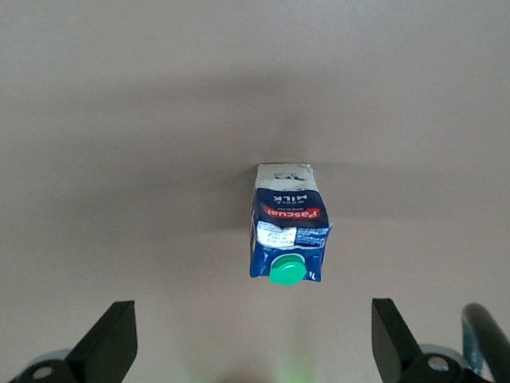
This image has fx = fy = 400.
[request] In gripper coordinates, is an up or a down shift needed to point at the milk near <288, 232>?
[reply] down
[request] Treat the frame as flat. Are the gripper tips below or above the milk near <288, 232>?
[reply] below
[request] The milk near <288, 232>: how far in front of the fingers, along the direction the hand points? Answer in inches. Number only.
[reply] 7.8
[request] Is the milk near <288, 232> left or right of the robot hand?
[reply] right
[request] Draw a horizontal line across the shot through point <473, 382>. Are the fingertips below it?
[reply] no
